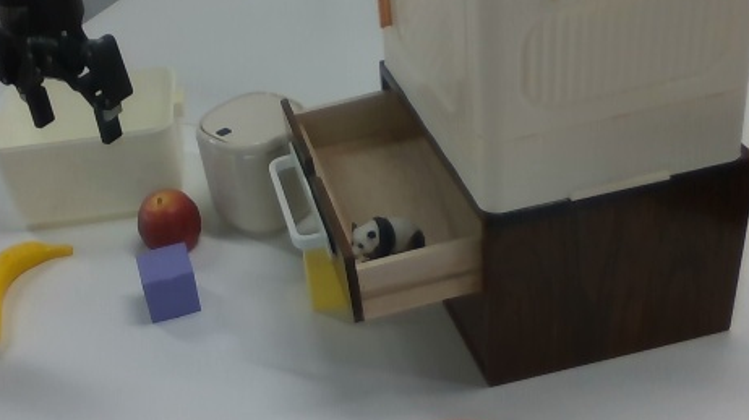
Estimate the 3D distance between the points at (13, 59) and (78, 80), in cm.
9.8
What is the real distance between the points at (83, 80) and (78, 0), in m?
0.07
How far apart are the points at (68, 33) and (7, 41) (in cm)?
9.5
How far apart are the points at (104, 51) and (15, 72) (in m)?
0.14
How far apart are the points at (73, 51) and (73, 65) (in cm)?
1.7
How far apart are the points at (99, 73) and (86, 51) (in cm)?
2.2
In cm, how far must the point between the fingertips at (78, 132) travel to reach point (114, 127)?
5.9
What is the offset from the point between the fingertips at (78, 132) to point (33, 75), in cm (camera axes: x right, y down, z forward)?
-3.8, -5.2, -2.1
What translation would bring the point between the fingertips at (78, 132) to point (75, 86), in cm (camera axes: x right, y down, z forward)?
1.0, -3.7, -6.3
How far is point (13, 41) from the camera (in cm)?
91.9
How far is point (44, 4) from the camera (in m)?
0.84
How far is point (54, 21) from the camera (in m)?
0.85
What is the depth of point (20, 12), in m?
0.84
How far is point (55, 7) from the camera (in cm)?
84.6
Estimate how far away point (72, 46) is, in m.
0.87
